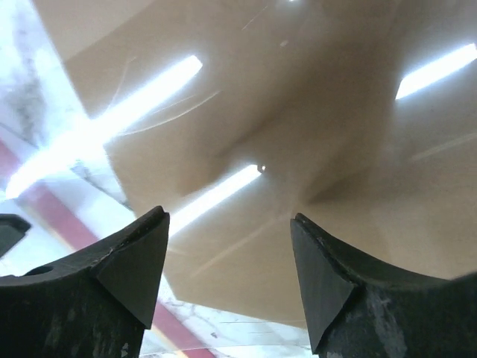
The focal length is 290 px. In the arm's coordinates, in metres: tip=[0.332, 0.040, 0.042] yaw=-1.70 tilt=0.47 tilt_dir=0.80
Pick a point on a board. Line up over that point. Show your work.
Board: at (313, 112)
Where the gripper would land: (248, 190)
Error right in the picture ≈ 0.032 m
Error up in the picture ≈ 0.052 m
Picture right, in the arm's axes = (cos(yaw), sin(yaw)) = (cos(-1.70), sin(-1.70)) = (-0.129, -0.992)
Picture up, in the arm's axes = (-sin(yaw), cos(yaw)) = (0.992, -0.129)
Move = error right × picture right + error up × picture up = 0.032 × (-0.129, -0.992) + 0.052 × (0.992, -0.129) = (0.047, -0.038) m
New position = tip + move = (0.332, 0.040) + (0.047, -0.038) = (0.379, 0.002) m
Distance to move = √(0.047² + (-0.038)²) = 0.060 m
Lined up already (within 0.02 m)? 0.060 ≥ 0.02, so no
